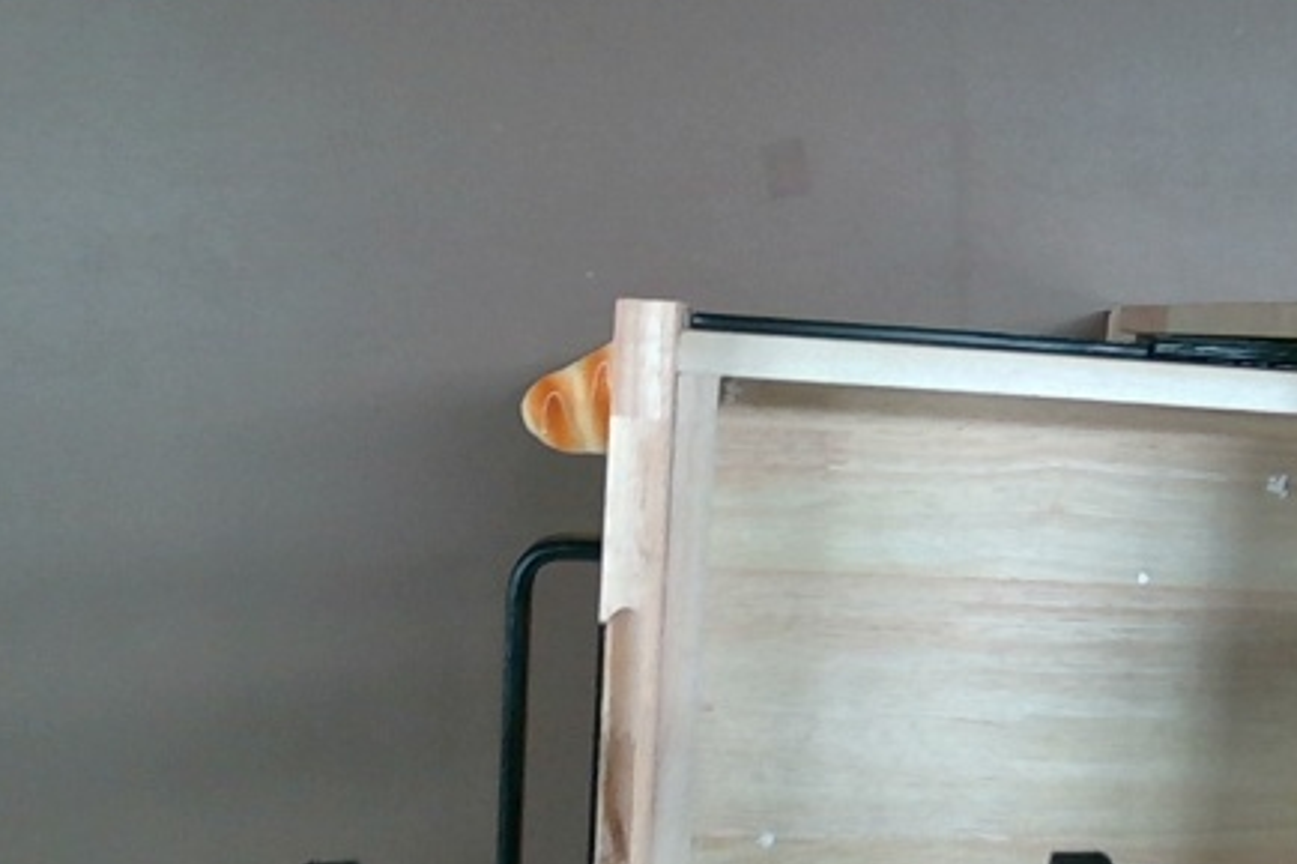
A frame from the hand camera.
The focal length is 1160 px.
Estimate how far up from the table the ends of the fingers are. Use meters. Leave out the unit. 0.481
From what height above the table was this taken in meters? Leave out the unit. 0.637
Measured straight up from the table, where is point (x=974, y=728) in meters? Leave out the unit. 0.208
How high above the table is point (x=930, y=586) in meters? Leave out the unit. 0.210
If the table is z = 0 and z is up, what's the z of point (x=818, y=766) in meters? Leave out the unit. 0.209
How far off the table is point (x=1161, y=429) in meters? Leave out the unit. 0.212
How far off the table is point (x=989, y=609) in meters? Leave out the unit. 0.210
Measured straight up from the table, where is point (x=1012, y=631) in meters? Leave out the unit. 0.209
